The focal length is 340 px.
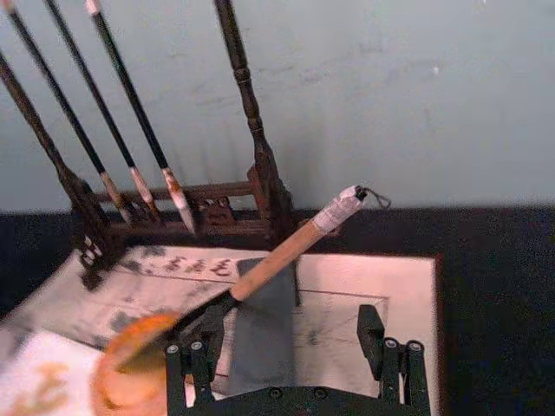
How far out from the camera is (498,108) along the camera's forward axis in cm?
32.4

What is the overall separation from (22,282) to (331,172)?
46.6 cm

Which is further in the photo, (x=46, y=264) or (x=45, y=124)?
(x=45, y=124)

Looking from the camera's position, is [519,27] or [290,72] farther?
[290,72]

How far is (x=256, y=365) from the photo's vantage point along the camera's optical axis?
0.210 meters

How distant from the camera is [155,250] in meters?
0.467

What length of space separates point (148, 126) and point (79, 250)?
0.202 m

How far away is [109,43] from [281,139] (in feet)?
0.690

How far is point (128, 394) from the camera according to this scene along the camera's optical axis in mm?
270

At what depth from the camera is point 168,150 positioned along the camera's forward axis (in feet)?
1.623

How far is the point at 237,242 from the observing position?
1.418 ft

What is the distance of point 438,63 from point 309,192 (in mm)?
209

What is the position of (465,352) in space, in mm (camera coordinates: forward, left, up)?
(251, -141, -107)

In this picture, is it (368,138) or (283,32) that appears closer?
(283,32)

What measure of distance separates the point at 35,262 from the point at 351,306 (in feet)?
1.641

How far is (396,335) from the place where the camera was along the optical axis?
0.895 feet

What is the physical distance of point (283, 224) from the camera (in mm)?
330

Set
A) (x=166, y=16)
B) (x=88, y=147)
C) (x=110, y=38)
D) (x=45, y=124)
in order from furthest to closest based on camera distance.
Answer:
(x=45, y=124), (x=166, y=16), (x=88, y=147), (x=110, y=38)

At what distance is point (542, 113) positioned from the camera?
315mm

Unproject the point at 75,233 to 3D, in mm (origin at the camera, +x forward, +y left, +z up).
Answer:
(405, 239, -30)

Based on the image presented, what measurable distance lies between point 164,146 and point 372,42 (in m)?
0.312

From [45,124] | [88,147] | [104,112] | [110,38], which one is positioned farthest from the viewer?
[45,124]

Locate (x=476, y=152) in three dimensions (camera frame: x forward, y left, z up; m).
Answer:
(0.354, -0.210, 0.058)
